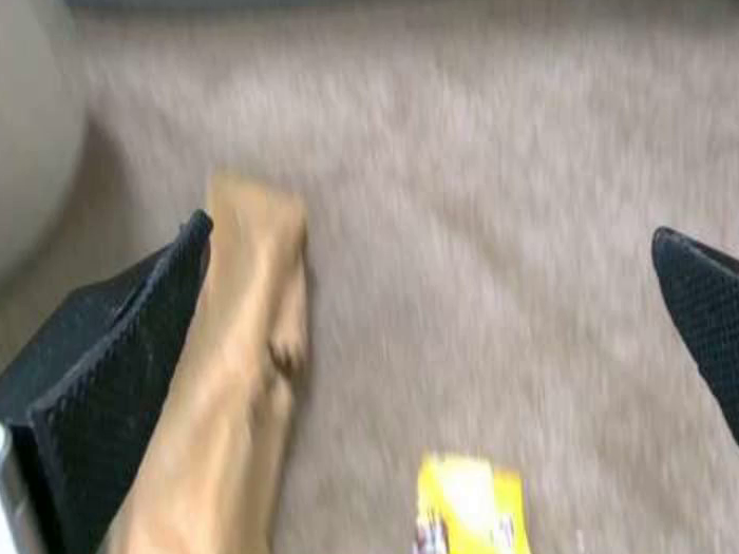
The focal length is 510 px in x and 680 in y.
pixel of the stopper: not in view
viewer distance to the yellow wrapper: 26 cm
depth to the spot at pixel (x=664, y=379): 32 cm
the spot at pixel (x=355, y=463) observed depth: 30 cm
